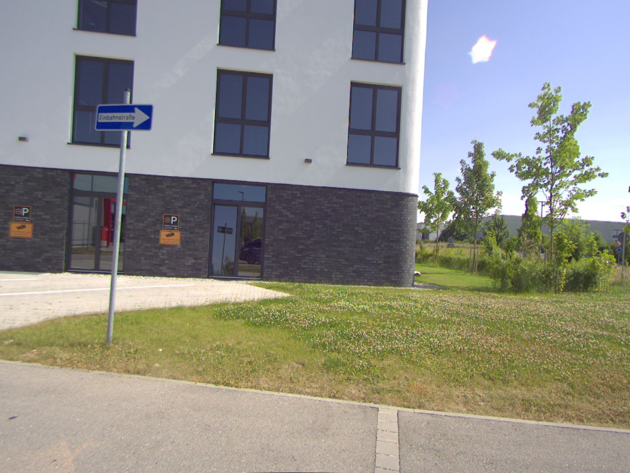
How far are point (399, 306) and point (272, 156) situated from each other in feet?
20.4

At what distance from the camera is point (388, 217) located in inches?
486

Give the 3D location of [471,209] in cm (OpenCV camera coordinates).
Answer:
(777, -126, 1973)

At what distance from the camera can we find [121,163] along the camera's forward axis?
1108cm

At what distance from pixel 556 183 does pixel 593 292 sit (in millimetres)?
3979

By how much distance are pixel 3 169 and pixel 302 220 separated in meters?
8.62

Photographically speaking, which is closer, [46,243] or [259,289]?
[259,289]

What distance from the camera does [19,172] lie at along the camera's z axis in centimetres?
1067

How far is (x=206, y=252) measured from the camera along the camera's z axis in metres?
11.6

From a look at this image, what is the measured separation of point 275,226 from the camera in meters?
11.8

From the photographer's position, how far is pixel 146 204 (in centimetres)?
1120

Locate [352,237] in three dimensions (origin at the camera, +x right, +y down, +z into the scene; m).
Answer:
(1.16, 0.03, 12.19)

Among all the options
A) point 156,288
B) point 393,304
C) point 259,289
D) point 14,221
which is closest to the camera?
point 393,304

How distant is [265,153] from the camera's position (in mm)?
11702

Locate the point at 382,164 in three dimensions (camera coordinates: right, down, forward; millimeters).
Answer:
(2090, -2172, 12261)

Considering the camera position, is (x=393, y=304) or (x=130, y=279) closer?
(x=393, y=304)

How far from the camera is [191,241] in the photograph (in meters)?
11.4

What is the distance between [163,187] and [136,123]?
7263 mm

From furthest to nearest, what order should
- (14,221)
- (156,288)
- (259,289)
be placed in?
(14,221) → (259,289) → (156,288)

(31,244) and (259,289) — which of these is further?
(31,244)

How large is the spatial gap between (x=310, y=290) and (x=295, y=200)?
342cm

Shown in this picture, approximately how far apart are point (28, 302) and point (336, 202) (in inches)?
325

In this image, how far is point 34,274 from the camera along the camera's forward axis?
9414mm
